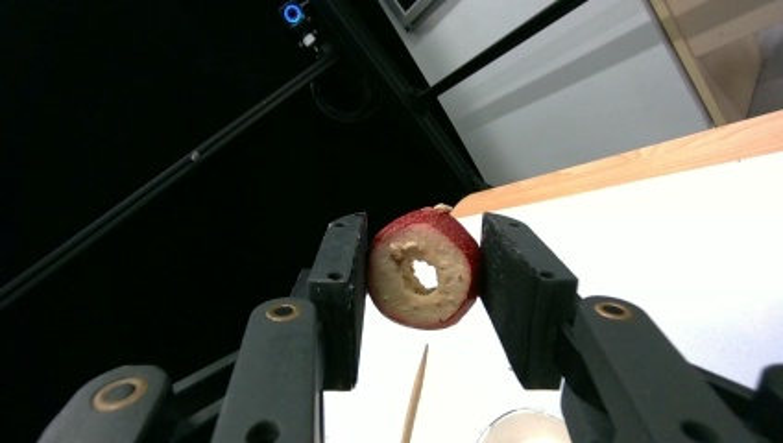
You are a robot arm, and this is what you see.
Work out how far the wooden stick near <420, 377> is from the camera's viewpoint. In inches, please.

13.8

